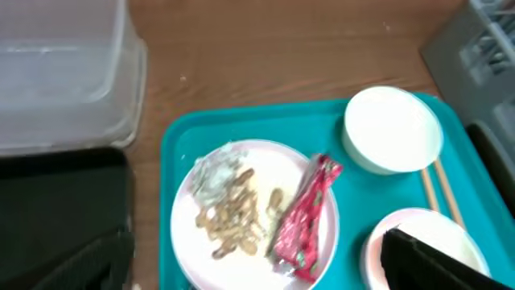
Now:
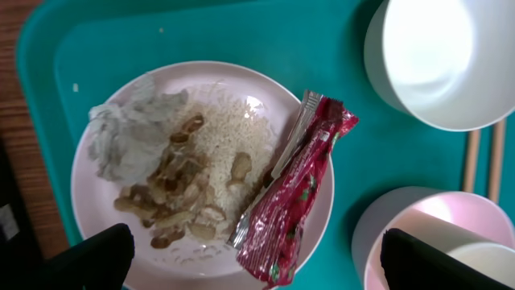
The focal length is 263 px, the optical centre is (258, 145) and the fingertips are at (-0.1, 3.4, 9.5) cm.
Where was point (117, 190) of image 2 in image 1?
[198, 210]
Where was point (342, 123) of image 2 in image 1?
[333, 167]
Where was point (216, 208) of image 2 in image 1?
[260, 226]
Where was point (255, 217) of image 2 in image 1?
[285, 220]
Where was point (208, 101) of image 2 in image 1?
[256, 162]
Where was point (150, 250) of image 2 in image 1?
[210, 260]
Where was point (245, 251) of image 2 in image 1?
[280, 244]
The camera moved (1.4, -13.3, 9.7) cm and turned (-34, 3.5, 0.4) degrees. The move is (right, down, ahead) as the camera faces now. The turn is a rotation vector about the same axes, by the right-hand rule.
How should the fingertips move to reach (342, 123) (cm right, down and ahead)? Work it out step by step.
Same point in image 1: (333, 167)
Lens distortion: small
With the camera's turn undone = (333, 167) rotated by (34, -3.5, -0.4) degrees = (324, -2)
Parallax in y = -2 - 123 = -125 px
Pixels from centre = -2 - 145 = -147 px
Depth = (focal length * move down - pixels from centre * move ahead) / parallax = (263 * (-13.3) - (-147) * 9.7) / (-125) = (-3497.9 - (-1425.9)) / (-125) = -2072 / (-125) = 16.6 cm
Right of the camera = (x - centre x) * depth / focal length = (342 - 258) * 16.6 / 263 = 5.3 cm
Down from the camera = (y - centre y) * depth / focal length = (123 - 145) * 16.6 / 263 = -1.4 cm
Offset = (right, down, depth) - fingertips = (5.3, -1.4, 16.6) - (-0.1, 3.4, 9.5) = (5.4, -4.8, 7.1) cm
Between the fingers? no
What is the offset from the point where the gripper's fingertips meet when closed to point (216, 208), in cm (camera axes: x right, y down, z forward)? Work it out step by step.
Same point in image 1: (260, 226)
Lens distortion: small
With the camera's turn undone = (260, 226) rotated by (34, -3.5, -0.4) degrees = (243, 65)
Parallax in y = 65 - 208 = -143 px
Pixels from centre = 65 - 145 = -80 px
Depth = (focal length * move down - pixels from centre * move ahead) / parallax = (263 * (-13.3) - (-80) * 9.7) / (-143) = (-3497.9 - (-776)) / (-143) = -2721.9 / (-143) = 19.0 cm
Right of the camera = (x - centre x) * depth / focal length = (216 - 258) * 19.0 / 263 = -3.0 cm
Down from the camera = (y - centre y) * depth / focal length = (208 - 145) * 19.0 / 263 = 4.6 cm
Offset = (right, down, depth) - fingertips = (-3.0, 4.6, 19.0) - (-0.1, 3.4, 9.5) = (-2.9, 1.2, 9.5) cm
Between the fingers? no
